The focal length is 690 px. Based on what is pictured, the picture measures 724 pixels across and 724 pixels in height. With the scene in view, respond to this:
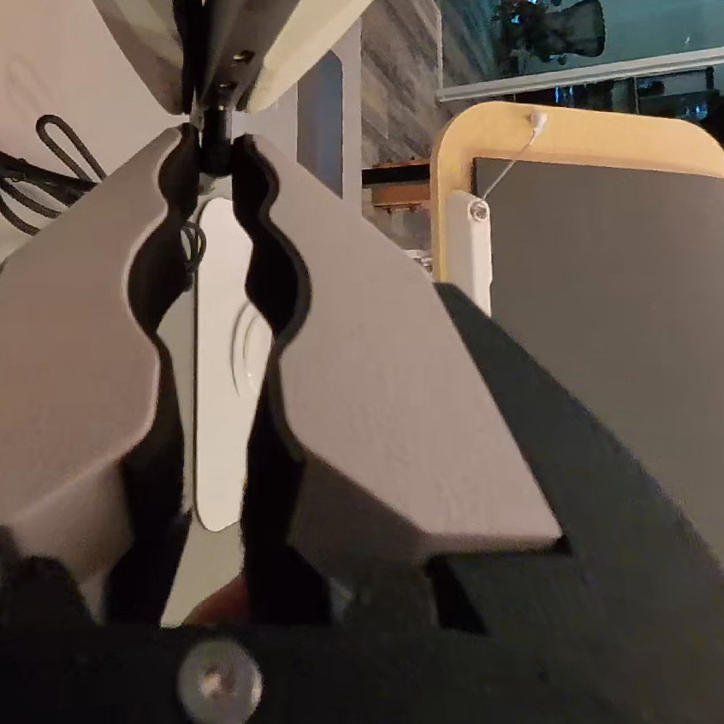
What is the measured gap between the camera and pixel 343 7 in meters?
0.113

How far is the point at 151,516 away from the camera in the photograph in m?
0.079

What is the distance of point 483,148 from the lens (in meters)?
0.446

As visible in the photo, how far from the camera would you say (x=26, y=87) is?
294mm

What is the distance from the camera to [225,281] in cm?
48.4

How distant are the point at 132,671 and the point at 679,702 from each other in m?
0.042

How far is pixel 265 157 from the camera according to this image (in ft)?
0.378

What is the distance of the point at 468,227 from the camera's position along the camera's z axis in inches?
16.62

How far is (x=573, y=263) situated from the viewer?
471 millimetres

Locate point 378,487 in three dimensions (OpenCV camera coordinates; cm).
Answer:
(0.1, 1.1, 7.3)

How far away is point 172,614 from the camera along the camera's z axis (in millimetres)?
447

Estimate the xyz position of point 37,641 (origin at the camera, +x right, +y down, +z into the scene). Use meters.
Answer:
(-0.025, 0.021, 0.054)

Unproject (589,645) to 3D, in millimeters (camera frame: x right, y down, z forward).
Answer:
(17, 21, 67)
